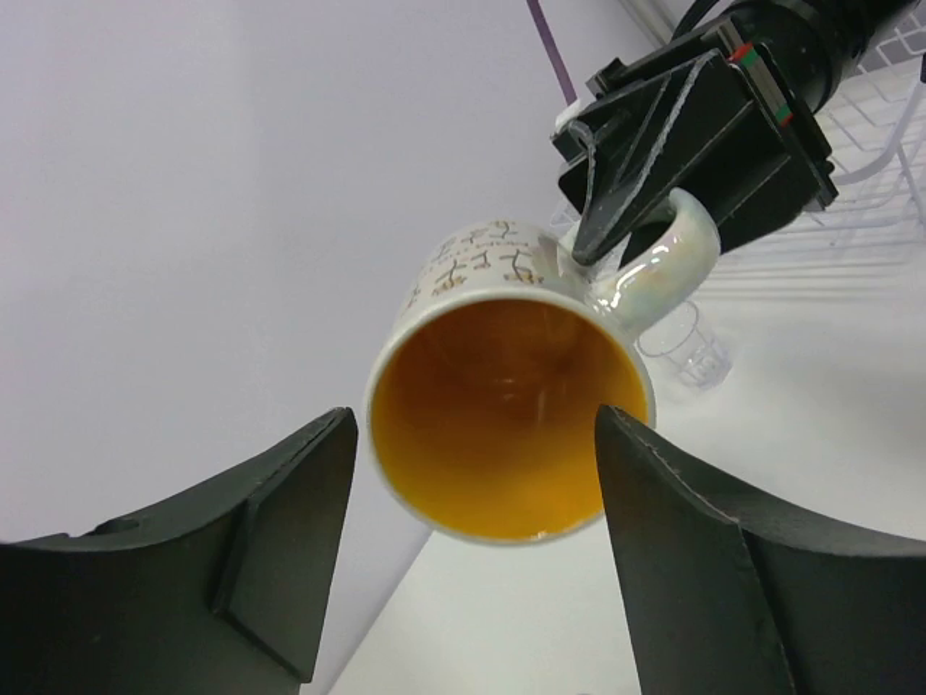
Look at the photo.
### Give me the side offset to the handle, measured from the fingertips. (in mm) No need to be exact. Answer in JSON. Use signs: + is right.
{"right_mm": 48}

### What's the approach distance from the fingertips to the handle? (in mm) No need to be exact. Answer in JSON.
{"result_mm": 40}

